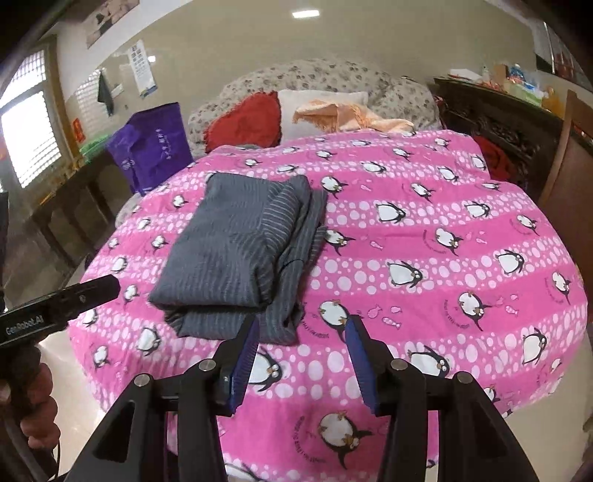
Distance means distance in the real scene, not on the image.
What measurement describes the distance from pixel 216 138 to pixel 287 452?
1.150 m

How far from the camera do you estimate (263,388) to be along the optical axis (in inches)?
8.56

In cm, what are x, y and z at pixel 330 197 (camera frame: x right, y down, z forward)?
(6.0, -12.5, 42.4)

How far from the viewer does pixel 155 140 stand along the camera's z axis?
657mm

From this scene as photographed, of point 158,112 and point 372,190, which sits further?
point 158,112

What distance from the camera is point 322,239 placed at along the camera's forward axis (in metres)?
0.355

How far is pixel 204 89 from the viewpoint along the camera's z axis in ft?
3.233

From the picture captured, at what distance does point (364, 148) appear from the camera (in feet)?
1.654

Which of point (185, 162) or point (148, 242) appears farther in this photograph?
point (185, 162)

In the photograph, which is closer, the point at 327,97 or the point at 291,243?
the point at 291,243

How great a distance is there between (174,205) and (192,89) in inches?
43.48

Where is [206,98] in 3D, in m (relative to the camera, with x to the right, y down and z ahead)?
(-0.537, -0.957, 1.000)

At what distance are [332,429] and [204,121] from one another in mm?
1358

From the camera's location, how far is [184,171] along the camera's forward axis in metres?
0.565

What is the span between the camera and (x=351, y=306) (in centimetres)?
28.1

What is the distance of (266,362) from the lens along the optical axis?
0.239 metres

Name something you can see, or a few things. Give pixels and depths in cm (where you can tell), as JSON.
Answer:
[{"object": "dark wooden cabinet", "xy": [493, 122]}, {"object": "purple bag", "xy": [152, 145], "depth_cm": 65.7}, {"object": "peach cloth", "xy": [345, 115], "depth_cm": 72.4}, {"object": "wooden chair", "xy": [571, 167]}, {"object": "garment", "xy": [237, 256], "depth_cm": 26.8}, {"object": "blanket", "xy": [426, 241], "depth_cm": 33.6}]

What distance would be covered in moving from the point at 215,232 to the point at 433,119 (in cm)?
115.4
